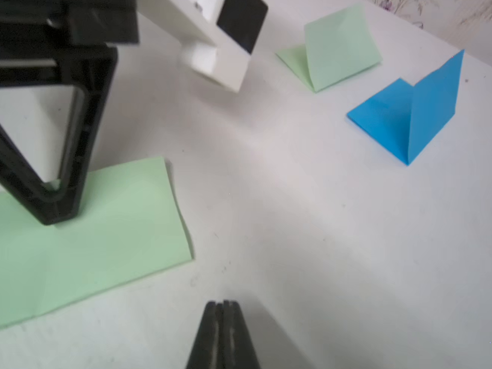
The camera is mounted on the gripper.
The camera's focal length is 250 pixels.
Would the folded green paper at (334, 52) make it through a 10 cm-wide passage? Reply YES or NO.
YES
